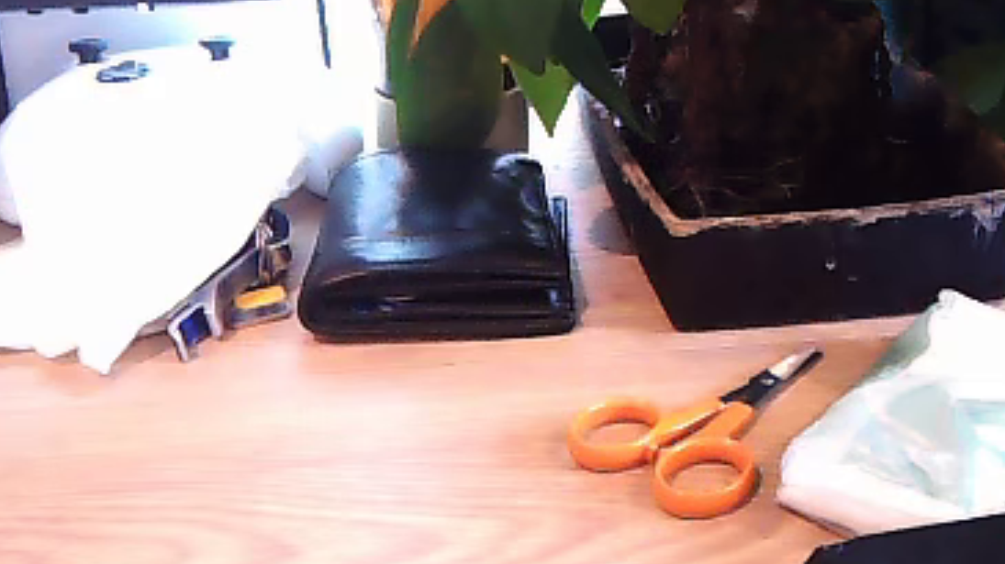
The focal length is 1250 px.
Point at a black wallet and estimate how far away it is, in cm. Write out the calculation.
Pixel: (444, 240)
Edge pixels: (319, 246), (569, 240)
Apparent size = √((569 − 319)² + (246 − 240)²) = 250 px
Actual size ≈ 8.8 cm
Distance from the camera = focal length × actual size / apparent size = 1250 × 8.8 / 250 = 44.0 cm
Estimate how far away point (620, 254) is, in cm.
46.9
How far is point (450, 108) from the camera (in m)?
0.48
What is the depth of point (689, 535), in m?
0.33
